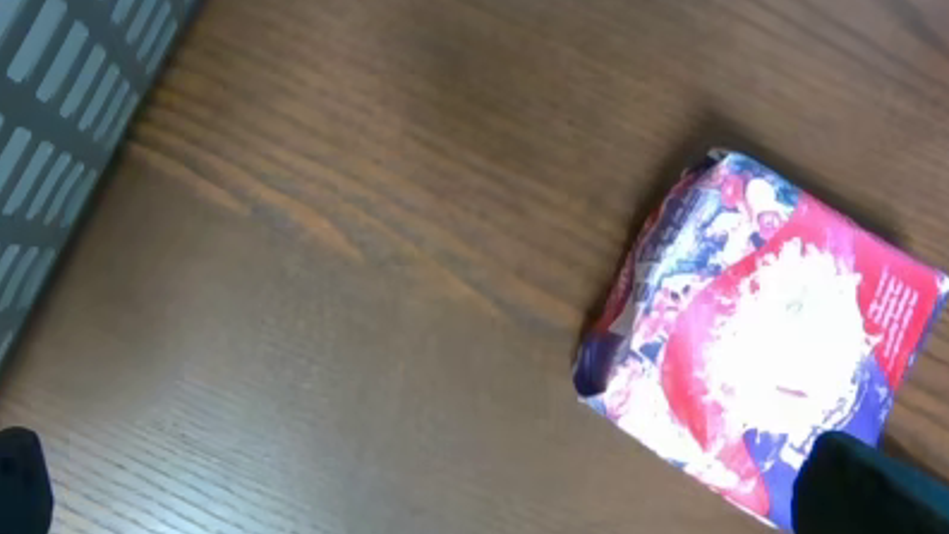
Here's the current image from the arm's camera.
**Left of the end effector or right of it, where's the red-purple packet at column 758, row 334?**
Measured against the claw, the red-purple packet at column 758, row 334 lies right.

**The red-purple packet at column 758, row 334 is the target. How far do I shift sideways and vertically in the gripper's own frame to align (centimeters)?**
The alignment correction needed for the red-purple packet at column 758, row 334 in the gripper frame is 14.1cm to the right and 11.9cm down.

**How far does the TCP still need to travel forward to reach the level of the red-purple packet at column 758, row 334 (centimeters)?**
Depth-wise, along the approach, the red-purple packet at column 758, row 334 lies in front of the fingers by 19.4cm.

